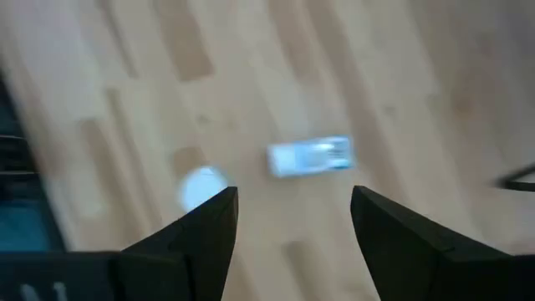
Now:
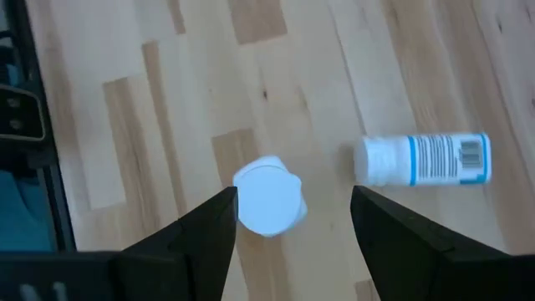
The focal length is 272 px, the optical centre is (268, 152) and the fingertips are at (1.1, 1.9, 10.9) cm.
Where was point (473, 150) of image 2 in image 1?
[340, 147]
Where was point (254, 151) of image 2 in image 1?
[199, 162]
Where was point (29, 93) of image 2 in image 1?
[20, 137]
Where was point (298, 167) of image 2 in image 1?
[232, 170]
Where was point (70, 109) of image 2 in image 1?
[53, 143]
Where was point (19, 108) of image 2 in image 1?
[16, 150]
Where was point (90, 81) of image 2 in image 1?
[66, 119]
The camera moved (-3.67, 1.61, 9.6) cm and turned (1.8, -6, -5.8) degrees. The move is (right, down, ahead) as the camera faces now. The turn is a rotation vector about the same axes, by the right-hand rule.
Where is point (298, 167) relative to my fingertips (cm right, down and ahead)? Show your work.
Same point in image 1: (232, 170)
Lens distortion: small
Corrected for the turn = (232, 170) rotated by (-1.8, 6, 5.8) degrees = (259, 176)
Disparity in x = 259 - 298 = -39 px
Pixels from centre = 259 - 268 = -9 px
Depth = (focal length · move right - pixels from centre · move ahead) / disparity = (272 · (-3.67) - (-9) · 9.6) / (-39) = (-998.24 - (-86.4)) / (-39) = -911.84 / (-39) = 23.4 cm
Right of the camera = (x - centre x) · depth / focal length = (298 - 268) · 23.4 / 272 = 2.6 cm
Down from the camera = (y - centre y) · depth / focal length = (167 - 152) · 23.4 / 272 = 1.3 cm
From the fingertips = (right, down, depth) - fingertips = (2.6, 1.3, 23.4) - (1.1, 1.9, 10.9) = (1.5, -0.6, 12.5) cm
Would closing now pinch that exact spot? no
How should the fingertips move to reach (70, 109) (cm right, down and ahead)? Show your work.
Same point in image 1: (53, 143)
Lens distortion: small, but there's too little parallax to triangulate reliably
Depth ≈ 24.8 cm
Right of the camera ≈ -18.3 cm
Down from the camera ≈ -4.0 cm
From the fingertips = (right, down, depth) - fingertips = (-18.3, -4.0, 24.8) - (1.1, 1.9, 10.9) = (-19.4, -5.9, 13.9) cm
Would closing now pinch that exact spot? no
